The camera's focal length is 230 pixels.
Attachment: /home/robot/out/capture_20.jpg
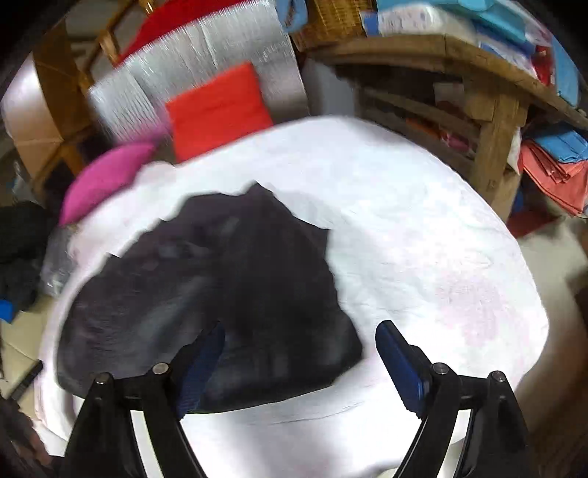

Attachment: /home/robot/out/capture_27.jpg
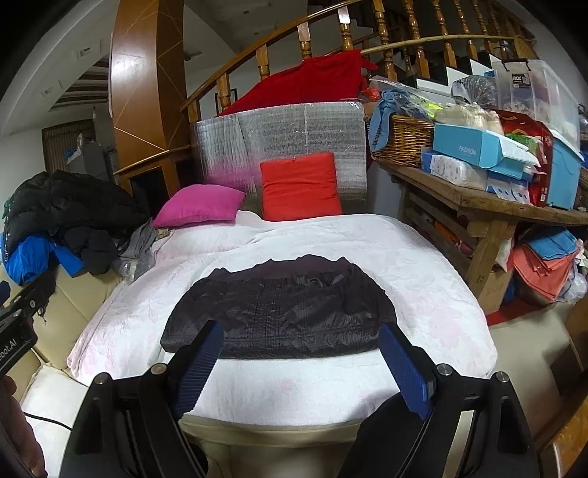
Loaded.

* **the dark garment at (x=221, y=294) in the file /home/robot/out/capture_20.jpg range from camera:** 7 in
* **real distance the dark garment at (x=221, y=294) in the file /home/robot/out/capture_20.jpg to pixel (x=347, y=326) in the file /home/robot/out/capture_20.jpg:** 4 in
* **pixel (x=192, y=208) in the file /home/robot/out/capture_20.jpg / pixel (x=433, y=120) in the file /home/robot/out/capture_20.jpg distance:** 27 in
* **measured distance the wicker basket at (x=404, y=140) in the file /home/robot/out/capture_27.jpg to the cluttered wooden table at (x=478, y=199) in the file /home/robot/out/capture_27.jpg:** 17 in
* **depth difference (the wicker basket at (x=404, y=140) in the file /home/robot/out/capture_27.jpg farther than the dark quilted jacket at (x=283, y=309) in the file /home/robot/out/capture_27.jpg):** 12 in
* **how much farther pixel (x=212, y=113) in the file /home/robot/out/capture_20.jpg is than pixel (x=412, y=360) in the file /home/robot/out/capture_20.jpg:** 25 in
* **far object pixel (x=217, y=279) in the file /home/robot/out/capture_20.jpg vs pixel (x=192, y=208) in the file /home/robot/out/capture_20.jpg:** pixel (x=192, y=208) in the file /home/robot/out/capture_20.jpg
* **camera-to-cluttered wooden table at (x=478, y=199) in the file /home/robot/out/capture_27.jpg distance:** 18 in
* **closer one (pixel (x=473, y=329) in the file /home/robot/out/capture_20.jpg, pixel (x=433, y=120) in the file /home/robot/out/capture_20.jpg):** pixel (x=473, y=329) in the file /home/robot/out/capture_20.jpg
